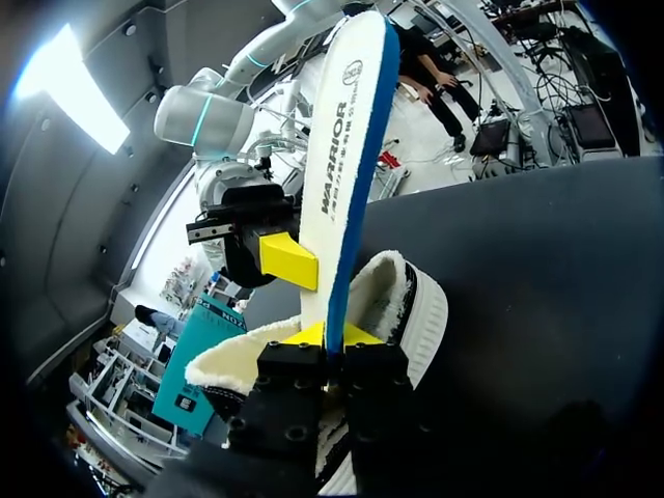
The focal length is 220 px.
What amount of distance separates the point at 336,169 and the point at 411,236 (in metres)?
0.165

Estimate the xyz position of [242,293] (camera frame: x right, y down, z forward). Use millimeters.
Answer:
(-662, 356, 1459)

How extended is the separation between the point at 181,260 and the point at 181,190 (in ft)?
4.816

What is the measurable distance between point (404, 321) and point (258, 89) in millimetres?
5831

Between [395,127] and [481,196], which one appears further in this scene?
[395,127]

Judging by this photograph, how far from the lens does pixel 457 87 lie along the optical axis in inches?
43.59

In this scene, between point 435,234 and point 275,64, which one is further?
point 275,64

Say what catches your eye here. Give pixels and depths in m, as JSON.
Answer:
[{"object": "insole", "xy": [347, 155], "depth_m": 0.073}]

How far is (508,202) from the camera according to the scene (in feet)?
0.449

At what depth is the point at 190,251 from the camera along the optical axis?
387.7 centimetres

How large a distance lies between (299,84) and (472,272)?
1494mm

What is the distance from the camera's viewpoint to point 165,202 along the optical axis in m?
3.420

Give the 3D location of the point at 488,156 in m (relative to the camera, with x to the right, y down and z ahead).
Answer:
(0.678, -0.386, 0.733)

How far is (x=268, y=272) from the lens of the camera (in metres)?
0.139

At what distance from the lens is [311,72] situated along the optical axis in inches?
177.57

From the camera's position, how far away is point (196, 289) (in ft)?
12.851

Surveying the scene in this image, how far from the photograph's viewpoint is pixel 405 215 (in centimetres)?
25.4

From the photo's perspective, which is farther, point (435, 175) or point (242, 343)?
point (435, 175)
